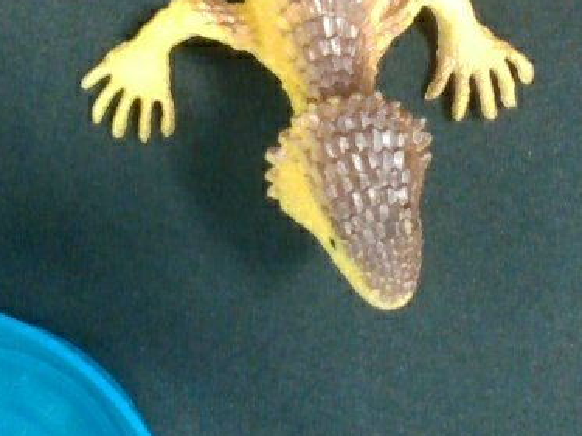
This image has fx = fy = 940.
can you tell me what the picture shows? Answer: a yellow and brown scaly toy reptile lies on a dark surface, with part of a round blue object in the bottom left corner.
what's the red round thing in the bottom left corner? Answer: it's blue, not red
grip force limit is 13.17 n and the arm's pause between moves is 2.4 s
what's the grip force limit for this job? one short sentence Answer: the grip force limit is 13.17 n.
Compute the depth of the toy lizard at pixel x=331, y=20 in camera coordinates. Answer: Looks like 19.2 cm.
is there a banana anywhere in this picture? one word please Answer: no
